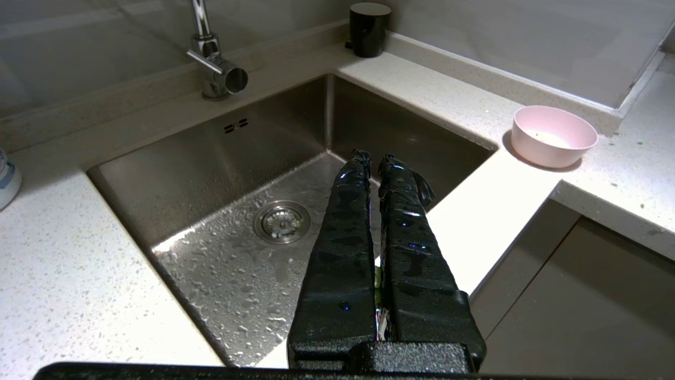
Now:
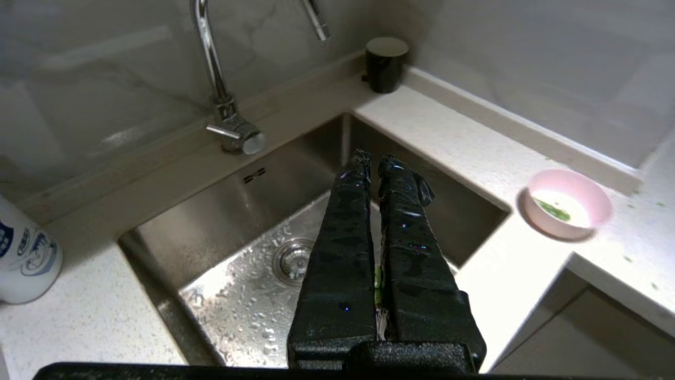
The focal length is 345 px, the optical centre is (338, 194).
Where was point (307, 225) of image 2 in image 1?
[290, 189]
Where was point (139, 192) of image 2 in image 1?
[112, 131]
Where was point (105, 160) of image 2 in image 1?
[76, 93]
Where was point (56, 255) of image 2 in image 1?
[13, 175]
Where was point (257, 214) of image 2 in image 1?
[238, 173]
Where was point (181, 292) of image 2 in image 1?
[154, 249]
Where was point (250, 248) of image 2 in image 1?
[230, 209]
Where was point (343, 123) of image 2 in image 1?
[327, 84]
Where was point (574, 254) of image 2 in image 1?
[561, 182]
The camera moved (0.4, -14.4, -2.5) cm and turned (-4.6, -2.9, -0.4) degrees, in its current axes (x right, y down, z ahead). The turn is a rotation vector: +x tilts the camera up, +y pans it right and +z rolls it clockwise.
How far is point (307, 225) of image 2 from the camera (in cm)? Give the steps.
Same point in image 1: (290, 189)
Lens distortion: small
Corrected for the turn = (290, 189) rotated by (4.6, 2.9, 0.4) degrees = (308, 161)
Parallax in y = 161 − 225 = -64 px
Pixels from centre = 161 − 194 = -33 px
Depth = (focal length × move down − pixels from centre × move ahead) / parallax = (345 × (-14.4) − (-33) × (-2.5)) / (-64) = (-4968 − 82.5) / (-64) = -5050.5 / (-64) = 78.9 cm
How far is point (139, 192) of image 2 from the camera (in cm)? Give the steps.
Same point in image 1: (112, 131)
Lens distortion: small
Corrected for the turn = (112, 131) rotated by (4.6, 2.9, 0.4) degrees = (133, 103)
Parallax in y = 103 − 192 = -89 px
Pixels from centre = 103 − 194 = -91 px
Depth = (focal length × move down − pixels from centre × move ahead) / parallax = (345 × (-14.4) − (-91) × (-2.5)) / (-89) = (-4968 − 227.5) / (-89) = -5195.5 / (-89) = 58.4 cm
